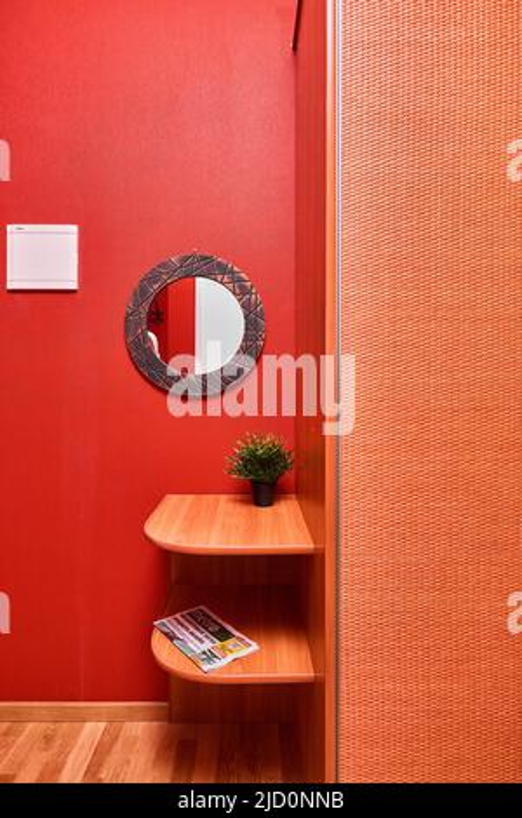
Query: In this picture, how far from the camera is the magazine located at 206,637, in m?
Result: 1.584 m
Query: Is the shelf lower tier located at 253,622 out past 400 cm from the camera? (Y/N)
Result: N
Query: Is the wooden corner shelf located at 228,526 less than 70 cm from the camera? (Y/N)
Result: N
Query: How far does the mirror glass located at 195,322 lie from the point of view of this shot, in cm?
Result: 188.4 cm
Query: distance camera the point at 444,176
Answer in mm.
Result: 1279 mm
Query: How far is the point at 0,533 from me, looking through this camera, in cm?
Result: 191.5 cm
